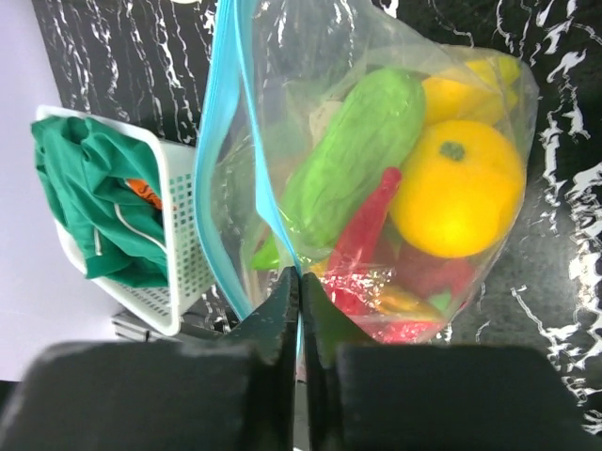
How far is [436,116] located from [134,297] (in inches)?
19.19

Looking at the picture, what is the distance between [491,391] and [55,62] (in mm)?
907

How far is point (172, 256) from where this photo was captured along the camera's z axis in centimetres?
42.0

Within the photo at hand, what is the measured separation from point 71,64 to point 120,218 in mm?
401

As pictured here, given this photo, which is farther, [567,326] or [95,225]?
[95,225]

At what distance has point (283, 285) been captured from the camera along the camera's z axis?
0.122 metres

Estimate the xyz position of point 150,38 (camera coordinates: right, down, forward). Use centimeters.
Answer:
(-21.6, -26.6, 50.8)

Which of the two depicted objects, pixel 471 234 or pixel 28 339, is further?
pixel 28 339

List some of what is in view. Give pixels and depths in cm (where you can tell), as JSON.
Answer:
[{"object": "basket", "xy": [179, 235], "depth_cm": 42.7}, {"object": "red chili", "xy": [365, 235]}, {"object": "green oblong vegetable", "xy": [353, 155]}, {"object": "round yellow-orange fruit", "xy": [458, 188], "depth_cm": 19.8}]

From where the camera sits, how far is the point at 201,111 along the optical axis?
480 millimetres

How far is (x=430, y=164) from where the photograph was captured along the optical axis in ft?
0.663

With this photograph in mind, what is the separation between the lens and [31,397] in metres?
0.031

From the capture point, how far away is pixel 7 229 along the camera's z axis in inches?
28.30

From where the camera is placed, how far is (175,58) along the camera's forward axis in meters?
0.485

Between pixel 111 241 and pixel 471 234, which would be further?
pixel 111 241

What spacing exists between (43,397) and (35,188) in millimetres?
903

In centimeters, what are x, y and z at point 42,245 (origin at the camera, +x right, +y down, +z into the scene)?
(-54.9, 3.4, 76.4)

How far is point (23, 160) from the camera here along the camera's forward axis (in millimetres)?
735
